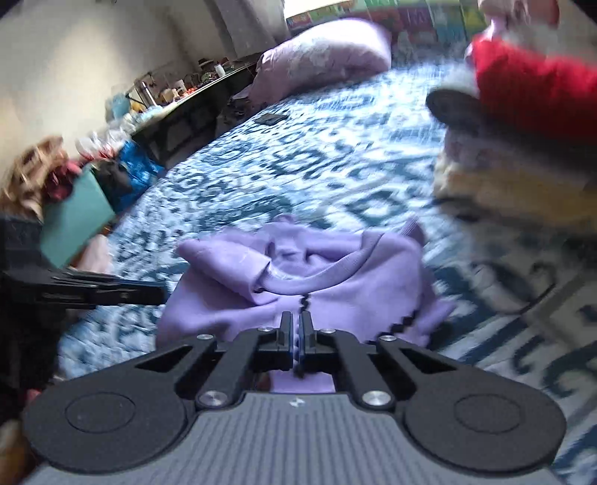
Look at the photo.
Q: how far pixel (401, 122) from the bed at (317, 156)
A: about 22.6 centimeters
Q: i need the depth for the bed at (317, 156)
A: about 56.6 centimeters
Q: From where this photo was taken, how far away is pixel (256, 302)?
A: about 21.6 centimeters
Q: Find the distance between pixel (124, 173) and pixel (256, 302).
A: about 131.6 centimeters
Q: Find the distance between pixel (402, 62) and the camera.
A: about 107.7 centimeters
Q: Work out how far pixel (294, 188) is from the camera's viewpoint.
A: about 50.1 centimeters
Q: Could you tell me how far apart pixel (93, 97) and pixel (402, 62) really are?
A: about 188.2 centimeters
